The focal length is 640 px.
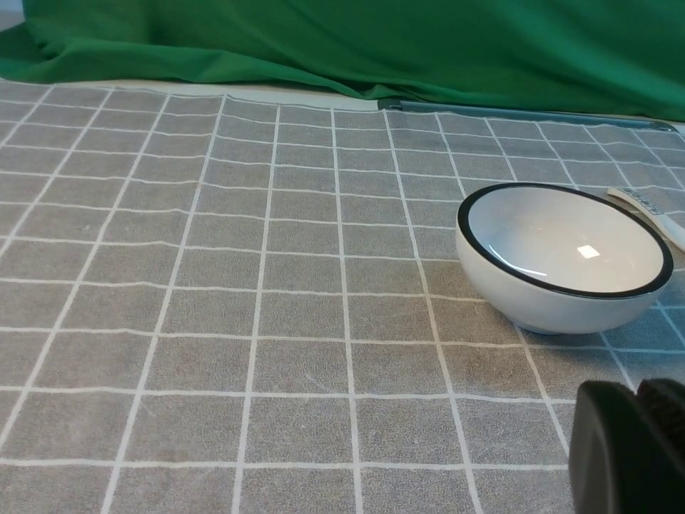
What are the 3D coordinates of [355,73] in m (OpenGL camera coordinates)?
(0.013, 0.178, -0.629)

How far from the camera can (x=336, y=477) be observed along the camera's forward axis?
10.60 inches

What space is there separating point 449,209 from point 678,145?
282mm

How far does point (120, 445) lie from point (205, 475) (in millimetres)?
40

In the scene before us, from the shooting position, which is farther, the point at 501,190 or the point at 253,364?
the point at 501,190

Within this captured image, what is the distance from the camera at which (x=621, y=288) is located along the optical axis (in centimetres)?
33.7

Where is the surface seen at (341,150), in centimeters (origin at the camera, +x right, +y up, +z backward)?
(-0.1, 8.8, -53.3)

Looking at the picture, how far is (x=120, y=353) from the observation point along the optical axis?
32.1 cm

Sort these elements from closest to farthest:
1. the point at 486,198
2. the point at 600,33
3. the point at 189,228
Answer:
the point at 486,198 < the point at 189,228 < the point at 600,33

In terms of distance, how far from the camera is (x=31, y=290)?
1.165ft

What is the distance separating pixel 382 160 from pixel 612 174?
0.196 metres

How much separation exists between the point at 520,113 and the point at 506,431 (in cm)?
41.1

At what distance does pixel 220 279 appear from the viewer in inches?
14.82

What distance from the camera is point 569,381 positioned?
0.326m

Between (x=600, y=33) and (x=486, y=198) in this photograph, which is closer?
(x=486, y=198)

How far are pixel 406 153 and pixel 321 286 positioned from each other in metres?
0.199

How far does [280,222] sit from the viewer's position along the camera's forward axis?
1.416 feet

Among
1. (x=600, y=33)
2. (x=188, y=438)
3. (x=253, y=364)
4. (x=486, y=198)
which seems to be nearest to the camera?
(x=188, y=438)

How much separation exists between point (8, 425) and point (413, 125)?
1.356 ft

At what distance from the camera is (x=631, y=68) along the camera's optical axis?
0.624 meters

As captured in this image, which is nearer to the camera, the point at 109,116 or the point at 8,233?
the point at 8,233

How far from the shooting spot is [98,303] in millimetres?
350

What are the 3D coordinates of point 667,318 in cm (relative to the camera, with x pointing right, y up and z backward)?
(19.5, -3.7, -37.7)
